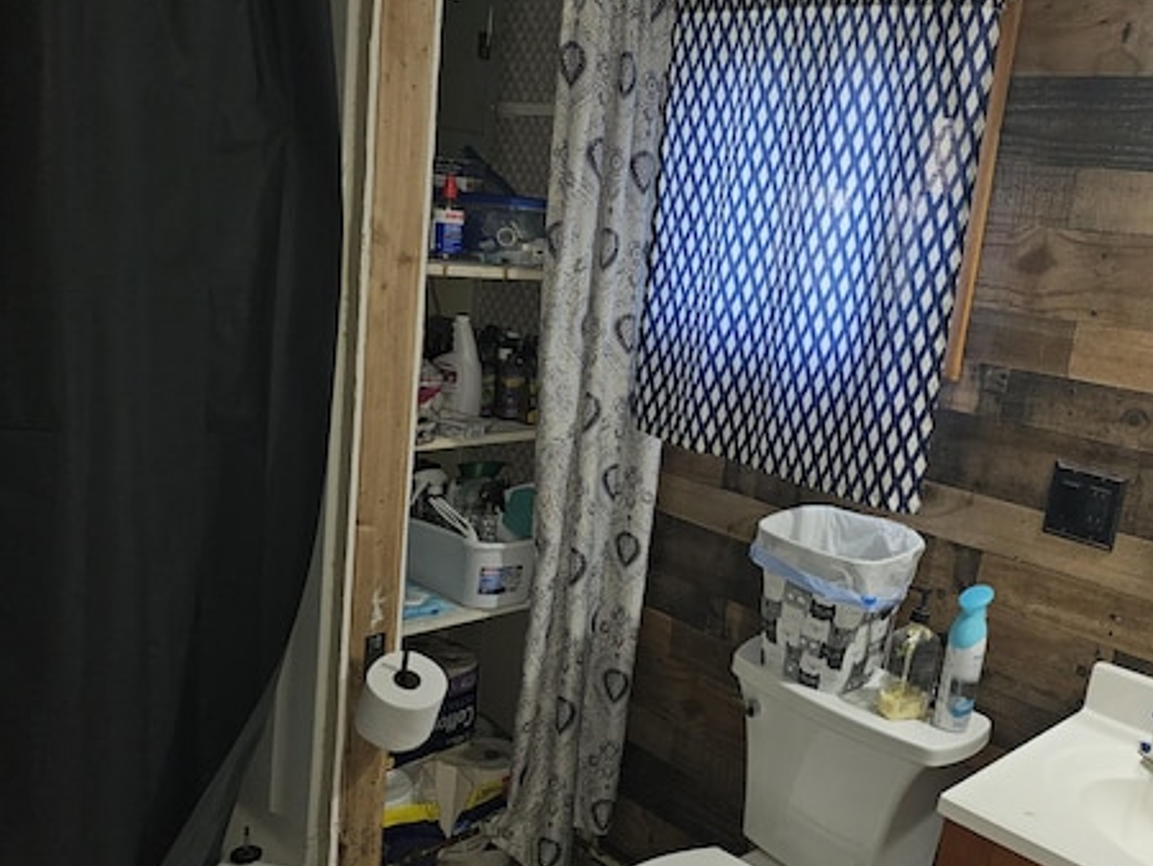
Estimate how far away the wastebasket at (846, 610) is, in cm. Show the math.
Edge pixels: (836, 506), (836, 693)
Actual span ≈ 32.1 cm
Span in pixels = 693 - 506 = 187 px
Focal length ≈ 1090 px
Depth = focal length · actual span / span in pixels = 1090 · 32.1 / 187 = 187.1 cm
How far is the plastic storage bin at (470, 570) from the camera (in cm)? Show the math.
Edge pixels: (406, 557), (531, 580)
Actual span ≈ 27.0 cm
Span in pixels = √((531 - 406)² + (580 - 557)²) = 127 px
Depth = focal length · actual span / span in pixels = 1090 · 27.0 / 127 = 231.7 cm
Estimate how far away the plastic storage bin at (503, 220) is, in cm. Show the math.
Edge pixels: (463, 225), (546, 225)
Actual span ≈ 17.3 cm
Span in pixels = 546 - 463 = 83 px
Depth = focal length · actual span / span in pixels = 1090 · 17.3 / 83 = 227.2 cm
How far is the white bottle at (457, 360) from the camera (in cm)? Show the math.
Edge pixels: (456, 315), (465, 419)
Actual span ≈ 22.9 cm
Span in pixels = √((465 - 456)² + (419 - 315)²) = 104 px
Depth = focal length · actual span / span in pixels = 1090 · 22.9 / 104 = 240.0 cm
